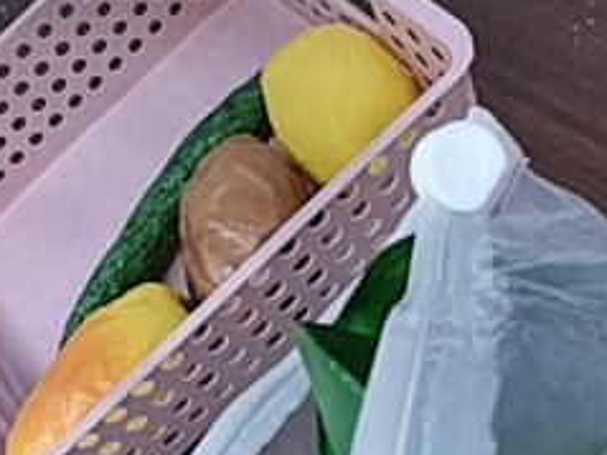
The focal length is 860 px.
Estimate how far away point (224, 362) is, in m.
0.330
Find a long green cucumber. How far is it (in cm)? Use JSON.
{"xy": [146, 247], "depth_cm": 39.3}
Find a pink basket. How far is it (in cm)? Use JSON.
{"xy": [44, 141], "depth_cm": 45.7}
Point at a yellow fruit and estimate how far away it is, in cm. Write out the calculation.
Position in the image: (336, 87)
Edge pixels: (279, 139), (379, 45)
Size in pixels = sqrt((379 - 279)**2 + (139 - 45)**2) = 137 px
Physical size ~ 5.7 cm
Distance from the camera = focal length * physical size / size in pixels = 860 * 5.7 / 137 = 35.8 cm
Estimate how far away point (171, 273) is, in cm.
40.6
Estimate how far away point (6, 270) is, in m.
0.453
